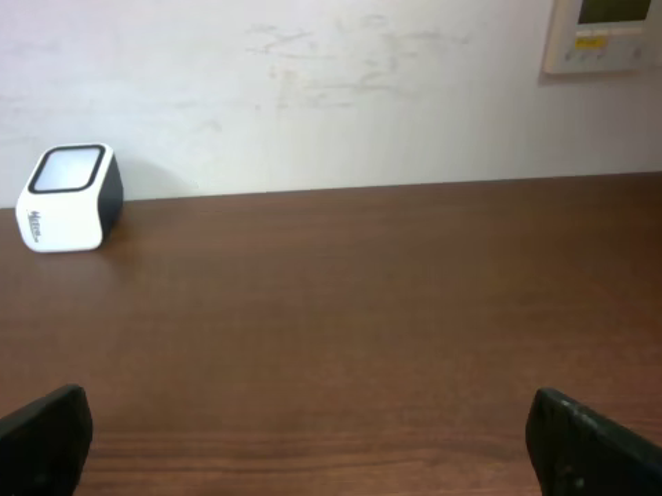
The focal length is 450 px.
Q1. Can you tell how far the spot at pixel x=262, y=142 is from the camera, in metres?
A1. 0.60 m

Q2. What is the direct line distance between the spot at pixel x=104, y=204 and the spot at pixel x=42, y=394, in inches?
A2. 10 in

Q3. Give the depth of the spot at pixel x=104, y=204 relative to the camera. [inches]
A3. 20 in

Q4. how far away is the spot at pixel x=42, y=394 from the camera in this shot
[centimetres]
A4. 31 cm

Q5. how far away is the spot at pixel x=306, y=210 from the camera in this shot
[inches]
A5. 23 in

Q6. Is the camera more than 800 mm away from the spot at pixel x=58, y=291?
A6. No

